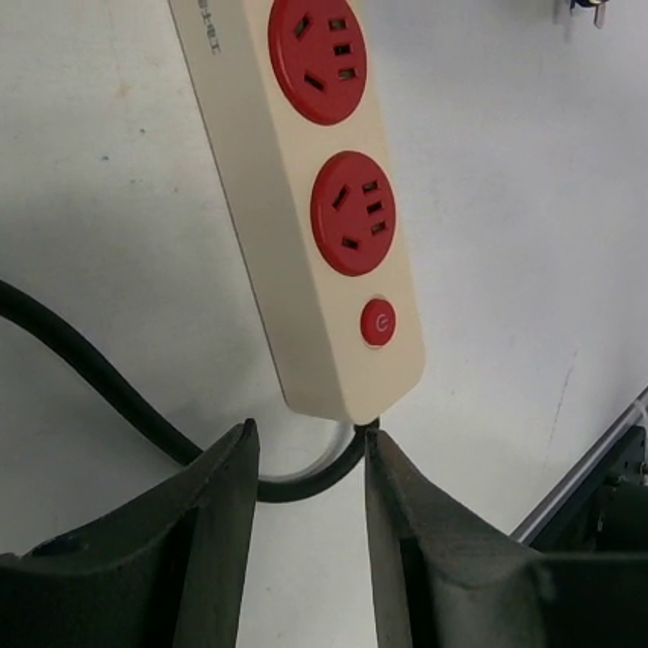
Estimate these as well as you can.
The distance from the fingertips to the power strip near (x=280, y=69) is 3.7 inches.
